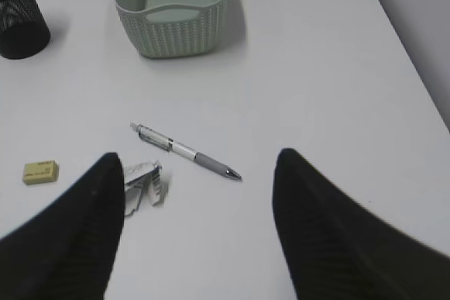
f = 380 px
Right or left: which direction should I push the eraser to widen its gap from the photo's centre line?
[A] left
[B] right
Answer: A
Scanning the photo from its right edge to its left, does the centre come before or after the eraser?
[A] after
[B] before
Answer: B
